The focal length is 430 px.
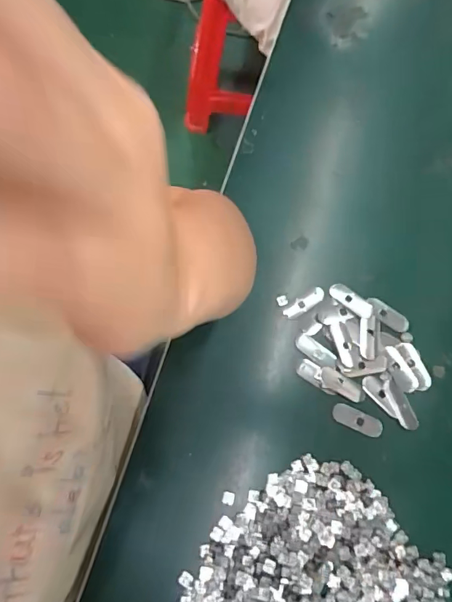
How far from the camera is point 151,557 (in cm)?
38.0

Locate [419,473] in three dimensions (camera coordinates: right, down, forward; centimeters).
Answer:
(18.5, 16.5, 41.4)

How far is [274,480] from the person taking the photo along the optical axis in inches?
15.91

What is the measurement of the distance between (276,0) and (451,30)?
0.412 meters

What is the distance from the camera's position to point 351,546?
39.0cm

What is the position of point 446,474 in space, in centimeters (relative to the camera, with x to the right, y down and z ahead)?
(21.1, 16.7, 41.4)

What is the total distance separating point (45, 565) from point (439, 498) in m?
0.346

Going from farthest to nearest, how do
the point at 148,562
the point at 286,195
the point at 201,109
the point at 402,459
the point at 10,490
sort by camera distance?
the point at 201,109
the point at 286,195
the point at 402,459
the point at 148,562
the point at 10,490

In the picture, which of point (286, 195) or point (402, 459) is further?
point (286, 195)

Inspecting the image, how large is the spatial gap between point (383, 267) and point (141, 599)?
0.411 meters

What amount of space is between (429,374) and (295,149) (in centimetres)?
29.6

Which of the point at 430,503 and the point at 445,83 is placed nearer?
the point at 430,503

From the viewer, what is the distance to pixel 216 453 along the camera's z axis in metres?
0.416

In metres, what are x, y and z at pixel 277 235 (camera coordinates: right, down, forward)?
(0.058, -0.074, 0.486)

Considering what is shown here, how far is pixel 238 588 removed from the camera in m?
0.372

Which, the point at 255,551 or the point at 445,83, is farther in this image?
the point at 445,83

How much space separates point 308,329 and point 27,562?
31.1 cm

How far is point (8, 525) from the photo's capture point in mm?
284

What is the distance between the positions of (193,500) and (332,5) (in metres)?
0.640

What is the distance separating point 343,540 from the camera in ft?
1.284

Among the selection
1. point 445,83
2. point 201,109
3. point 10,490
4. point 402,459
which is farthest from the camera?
point 201,109

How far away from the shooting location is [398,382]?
443mm

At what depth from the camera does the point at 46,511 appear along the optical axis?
12.37 inches
